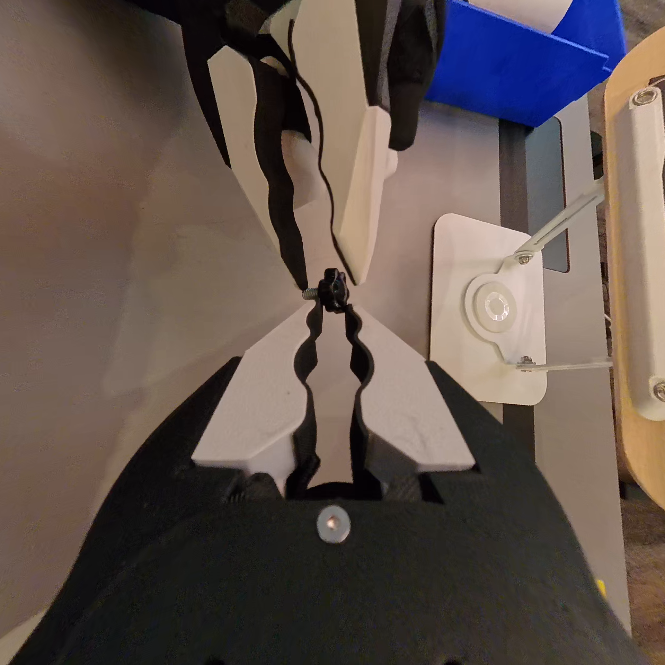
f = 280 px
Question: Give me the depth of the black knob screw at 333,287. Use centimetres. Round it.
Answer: 13 centimetres

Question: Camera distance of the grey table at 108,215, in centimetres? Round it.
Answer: 25 centimetres

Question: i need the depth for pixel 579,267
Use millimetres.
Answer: 402 millimetres

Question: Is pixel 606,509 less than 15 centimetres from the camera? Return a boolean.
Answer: false

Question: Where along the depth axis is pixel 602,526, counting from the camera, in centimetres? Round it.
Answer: 35 centimetres

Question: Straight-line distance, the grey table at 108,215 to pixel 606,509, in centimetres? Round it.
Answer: 65 centimetres

